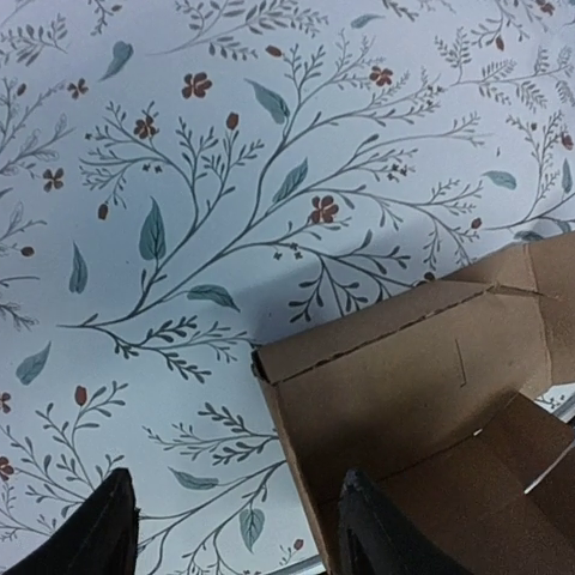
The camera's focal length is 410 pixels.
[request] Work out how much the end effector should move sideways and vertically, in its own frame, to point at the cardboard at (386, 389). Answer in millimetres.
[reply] To center the cardboard at (386, 389) on the tool axis, the gripper moves 73 millimetres to the right and 42 millimetres down.
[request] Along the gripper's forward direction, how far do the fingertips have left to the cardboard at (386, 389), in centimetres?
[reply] The forward distance from the fingertips along the gripper's pointing direction to the cardboard at (386, 389) is 8.8 centimetres.
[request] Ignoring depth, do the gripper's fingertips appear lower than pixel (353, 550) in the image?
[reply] No.
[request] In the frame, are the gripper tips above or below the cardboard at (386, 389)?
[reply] In the frame, the gripper tips are below the cardboard at (386, 389).
